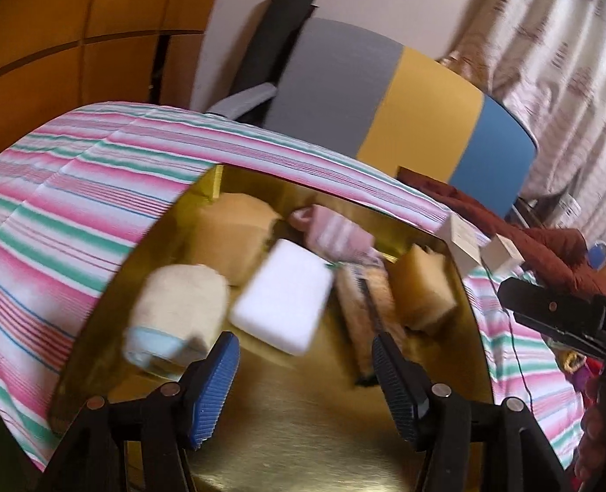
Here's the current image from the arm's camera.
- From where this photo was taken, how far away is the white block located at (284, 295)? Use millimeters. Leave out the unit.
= 197
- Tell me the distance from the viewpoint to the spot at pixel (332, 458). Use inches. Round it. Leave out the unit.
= 5
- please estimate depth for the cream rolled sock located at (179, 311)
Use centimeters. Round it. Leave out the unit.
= 14
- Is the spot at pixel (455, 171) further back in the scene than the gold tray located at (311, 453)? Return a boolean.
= True
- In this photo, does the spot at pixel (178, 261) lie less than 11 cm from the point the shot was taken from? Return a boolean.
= False
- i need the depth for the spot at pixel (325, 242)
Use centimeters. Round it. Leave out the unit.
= 25
